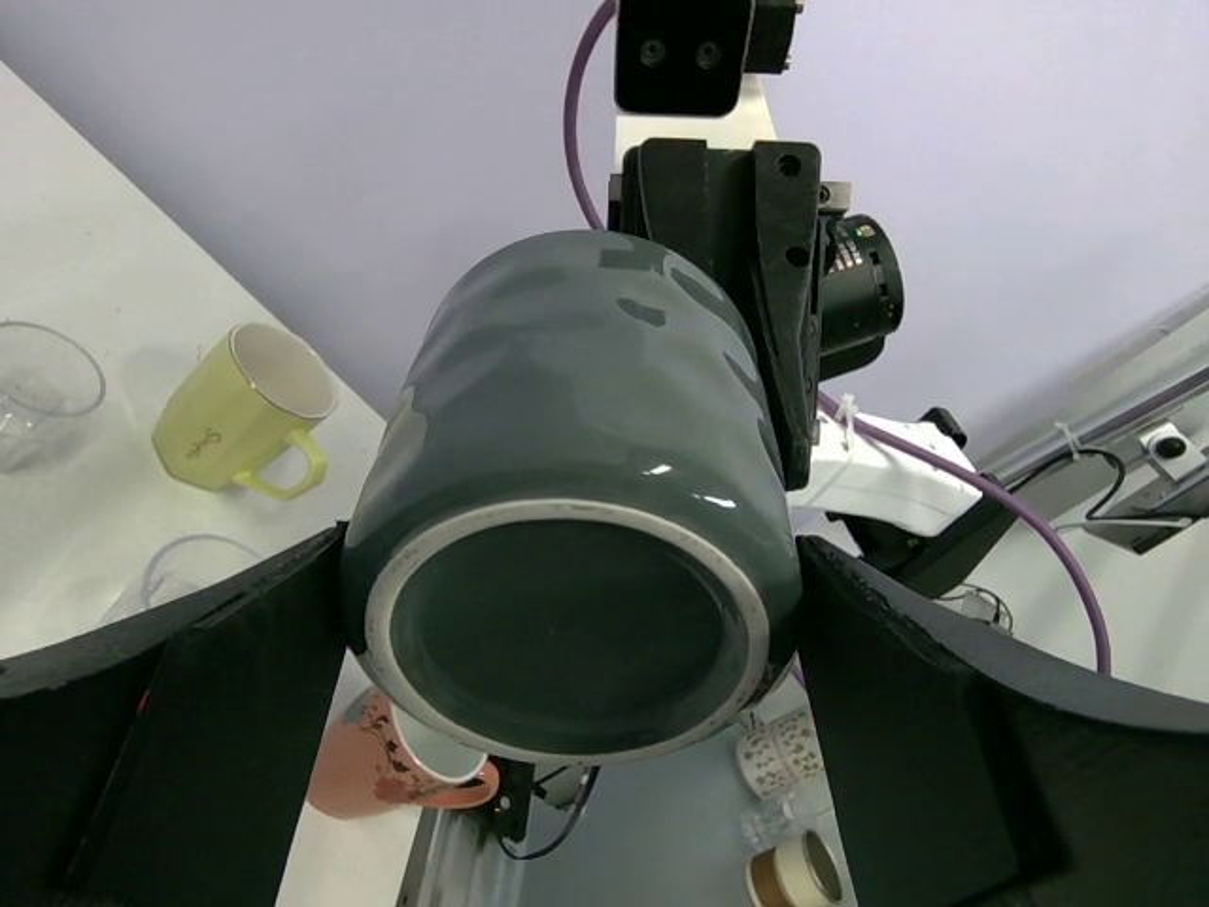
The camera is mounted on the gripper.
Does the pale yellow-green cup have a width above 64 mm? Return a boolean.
true
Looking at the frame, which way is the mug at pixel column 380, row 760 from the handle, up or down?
down
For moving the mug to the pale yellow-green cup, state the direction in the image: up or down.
up
